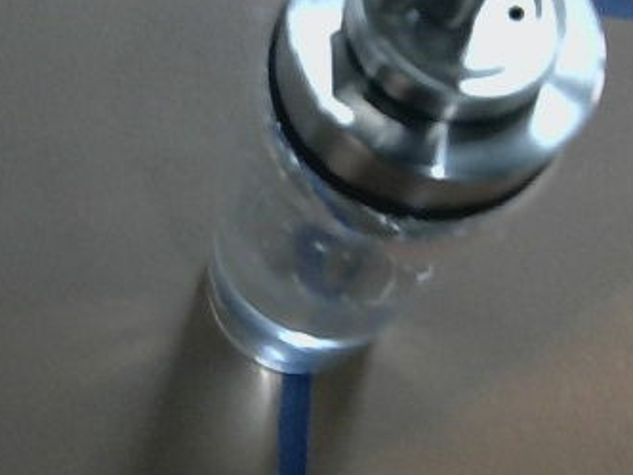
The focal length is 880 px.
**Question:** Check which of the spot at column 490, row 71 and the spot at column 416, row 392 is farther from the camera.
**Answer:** That's the spot at column 416, row 392.

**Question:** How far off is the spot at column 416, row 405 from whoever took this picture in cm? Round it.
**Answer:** 29 cm from the camera.

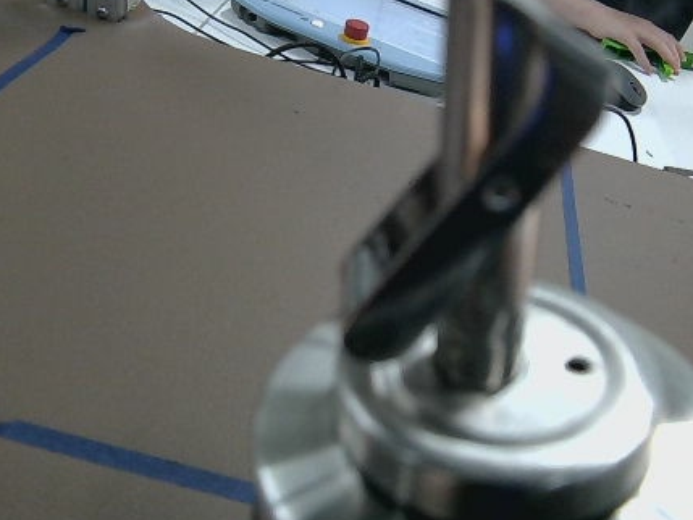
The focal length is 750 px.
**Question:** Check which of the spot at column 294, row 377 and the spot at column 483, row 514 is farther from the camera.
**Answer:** That's the spot at column 294, row 377.

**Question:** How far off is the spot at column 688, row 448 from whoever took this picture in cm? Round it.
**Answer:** 15 cm from the camera.

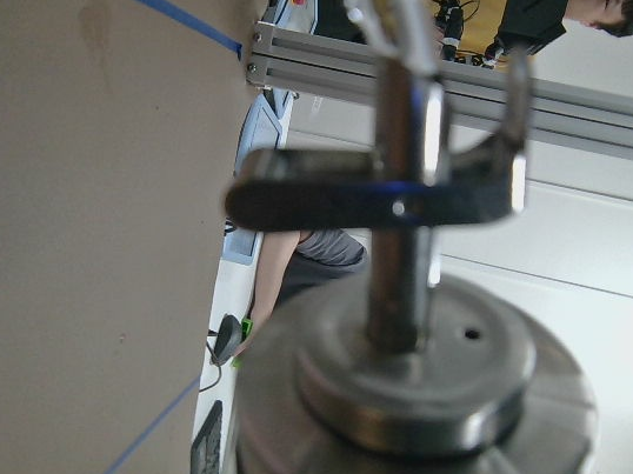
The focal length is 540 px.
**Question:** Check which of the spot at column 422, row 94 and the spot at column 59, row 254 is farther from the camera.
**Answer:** That's the spot at column 59, row 254.

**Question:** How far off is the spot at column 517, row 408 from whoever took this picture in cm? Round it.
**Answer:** 13 cm from the camera.

